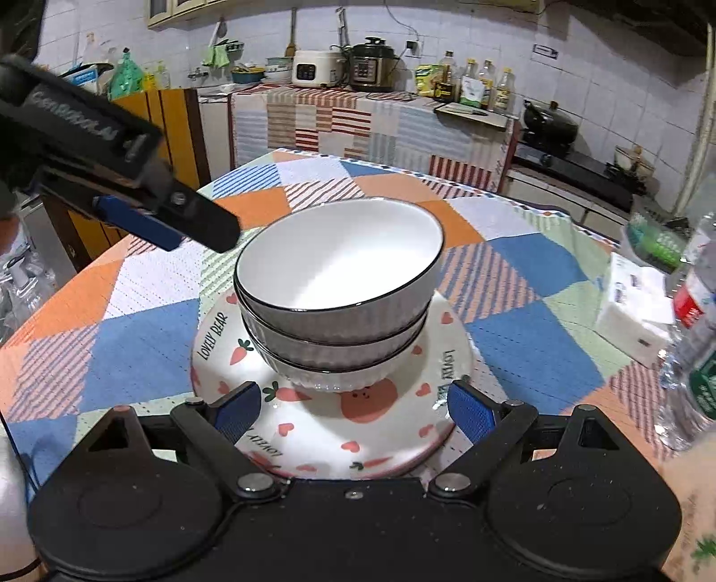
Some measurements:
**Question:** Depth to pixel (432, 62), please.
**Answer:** 126.0 centimetres

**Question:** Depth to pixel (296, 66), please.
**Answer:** 132.1 centimetres

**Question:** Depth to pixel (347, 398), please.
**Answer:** 22.8 centimetres

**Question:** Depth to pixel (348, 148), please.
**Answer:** 134.2 centimetres

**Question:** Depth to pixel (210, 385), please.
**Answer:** 21.0 centimetres

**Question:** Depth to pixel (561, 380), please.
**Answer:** 26.7 centimetres

